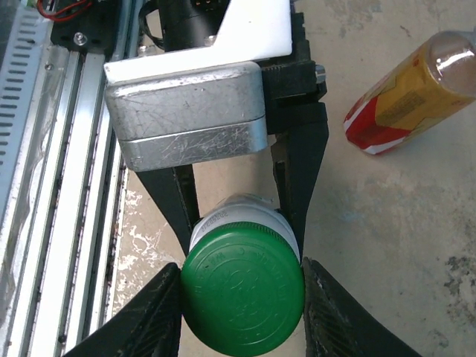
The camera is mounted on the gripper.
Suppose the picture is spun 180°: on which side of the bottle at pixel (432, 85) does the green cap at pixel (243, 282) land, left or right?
right
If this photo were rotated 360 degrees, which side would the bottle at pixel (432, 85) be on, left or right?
right
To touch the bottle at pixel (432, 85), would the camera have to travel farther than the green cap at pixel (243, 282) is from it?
yes
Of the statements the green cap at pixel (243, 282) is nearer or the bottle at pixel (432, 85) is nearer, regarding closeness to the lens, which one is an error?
the bottle is nearer
